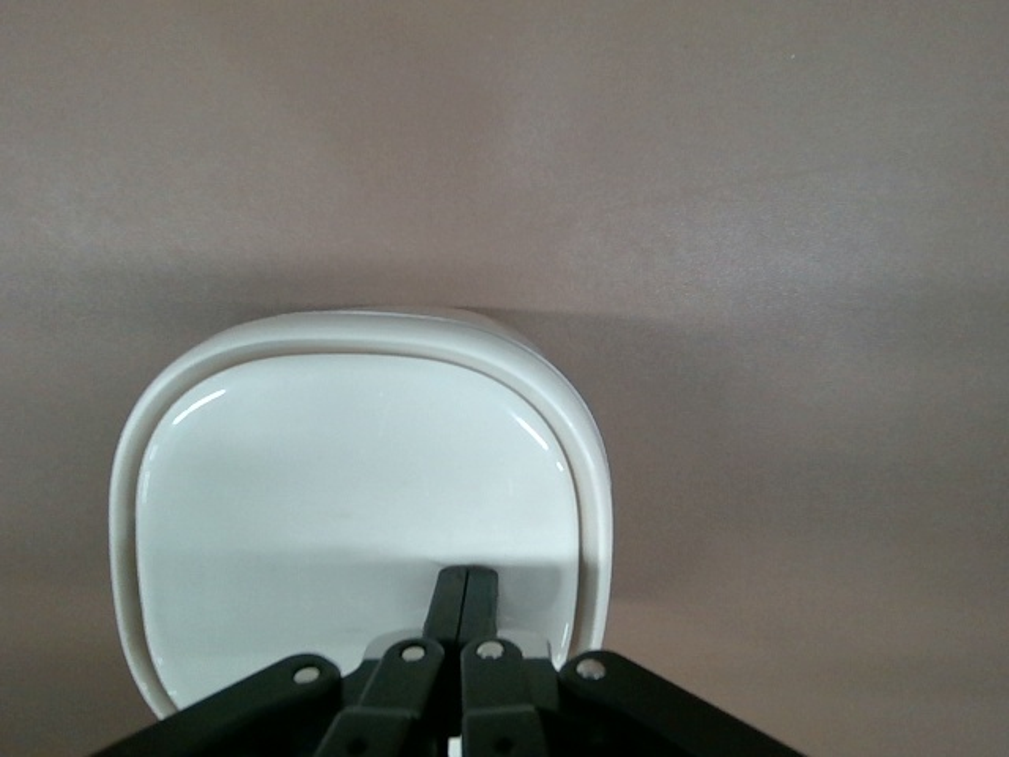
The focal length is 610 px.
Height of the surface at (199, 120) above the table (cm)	0.0
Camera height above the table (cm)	28.1
